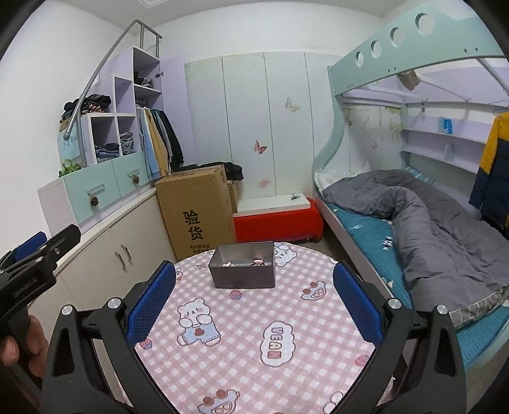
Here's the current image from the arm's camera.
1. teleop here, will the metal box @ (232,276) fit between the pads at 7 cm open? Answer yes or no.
No.
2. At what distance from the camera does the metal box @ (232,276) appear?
41.3 cm.
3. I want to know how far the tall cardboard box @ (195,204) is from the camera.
123.5 cm.
